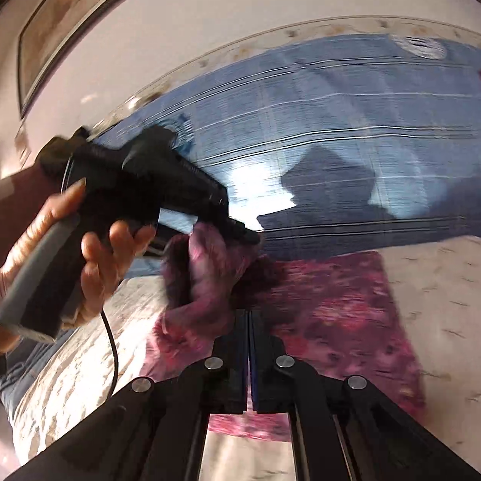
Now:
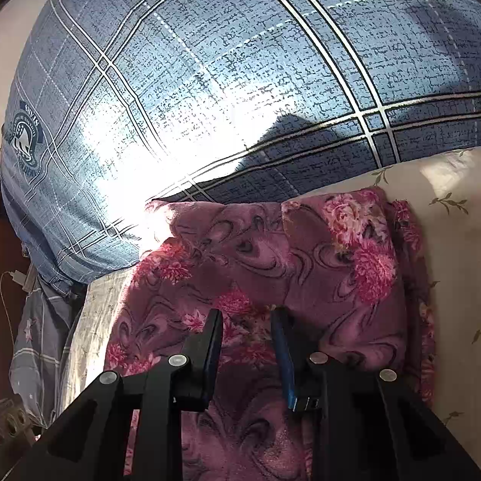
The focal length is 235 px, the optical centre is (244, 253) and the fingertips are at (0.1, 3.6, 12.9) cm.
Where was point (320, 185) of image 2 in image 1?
[353, 250]
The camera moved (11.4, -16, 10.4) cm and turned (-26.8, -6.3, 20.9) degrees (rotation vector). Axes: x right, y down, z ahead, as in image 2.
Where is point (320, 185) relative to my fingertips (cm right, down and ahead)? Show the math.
In image 1: (353, 250)
Lens distortion: small
Corrected for the turn = (353, 250) rotated by (26.8, 6.3, -20.9) degrees = (376, 71)
Shift in y = 71 - 185 = -114 px
Pixels from centre = 71 - 253 = -182 px
Depth = (focal length * move down - pixels from centre * move ahead) / shift = (235 * (-16) - (-182) * 10.4) / (-114) = (-3760 - (-1892.8)) / (-114) = -1867.2 / (-114) = 16.4 cm
Right of the camera: about 5.7 cm
Down from the camera: about -5.1 cm
Offset = (right, down, depth) - fingertips = (5.7, -5.1, 16.4) - (0.1, 3.6, 12.9) = (5.6, -8.7, 3.5) cm
Between the fingers? no
